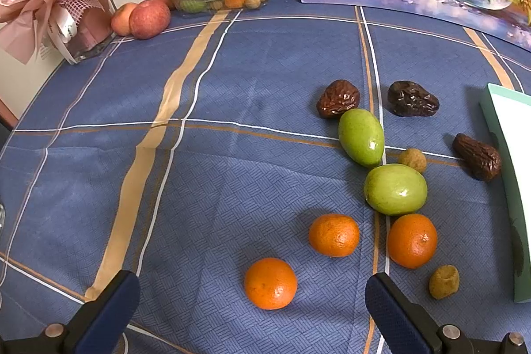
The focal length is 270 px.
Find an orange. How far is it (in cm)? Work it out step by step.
Location: (268, 281)
Edge pixels: (244, 283), (297, 283)
Size in the image = 297 - 244 = 53 px
Real size ~ 3.4 cm
Depth = focal length * real size / size in the image = 270 * 3.4 / 53 = 17.3 cm
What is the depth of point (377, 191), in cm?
17.5
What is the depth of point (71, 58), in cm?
40.5
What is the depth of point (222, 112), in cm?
27.0
